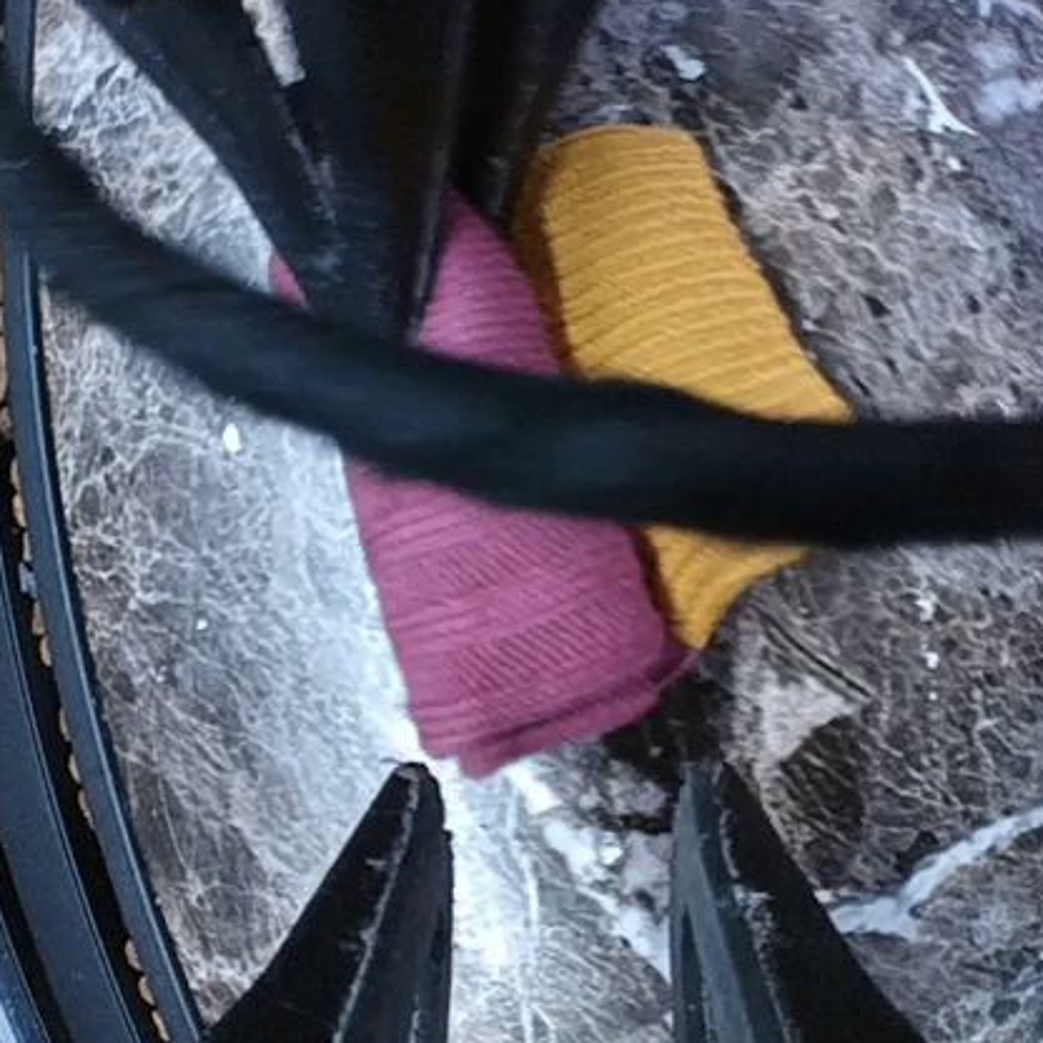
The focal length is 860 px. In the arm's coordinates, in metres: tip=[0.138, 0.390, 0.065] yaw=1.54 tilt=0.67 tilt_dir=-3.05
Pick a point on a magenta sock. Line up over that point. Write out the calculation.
Magenta sock: pixel (532, 643)
Going straight down, the gripper lands at: (583, 763)
Gap right in the picture ≈ -0.006 m
Gap up in the picture ≈ 0.015 m
Picture right, in the arm's axes = (cos(yaw), sin(yaw)) = (cos(1.54), sin(1.54)) = (0.031, 1.000)
Picture up, in the arm's axes = (-sin(yaw), cos(yaw)) = (-1.000, 0.031)
Move = gap right × picture right + gap up × picture up = -0.006 × (0.031, 1.000) + 0.015 × (-1.000, 0.031) = (-0.015, -0.006) m
Target = tip + move = (0.138, 0.390) + (-0.015, -0.006) = (0.123, 0.384) m
Distance to move = √((-0.015)² + (-0.006)²) = 0.016 m
Lined up already (within 0.02 m)? 0.016 < 0.02, so yes
